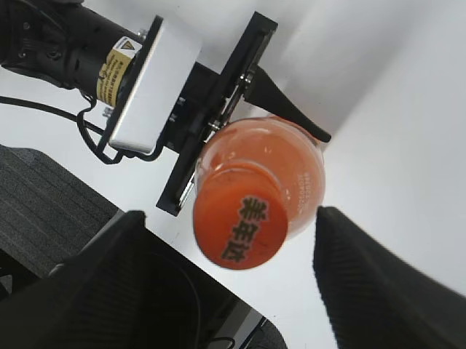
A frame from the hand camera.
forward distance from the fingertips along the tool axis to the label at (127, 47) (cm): 15.4
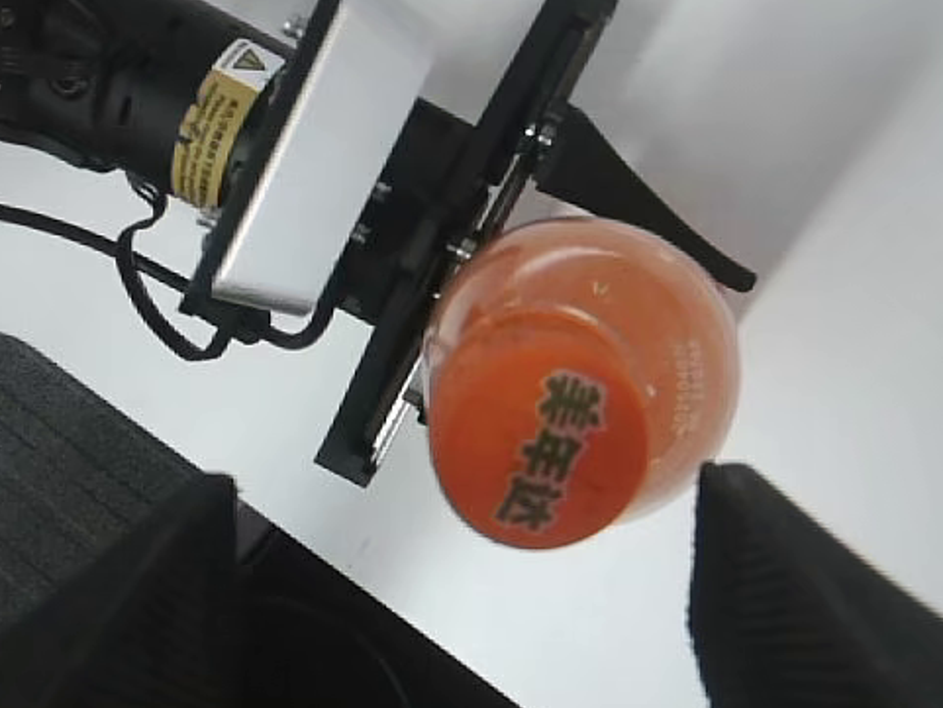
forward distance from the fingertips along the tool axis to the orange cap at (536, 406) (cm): 1.1
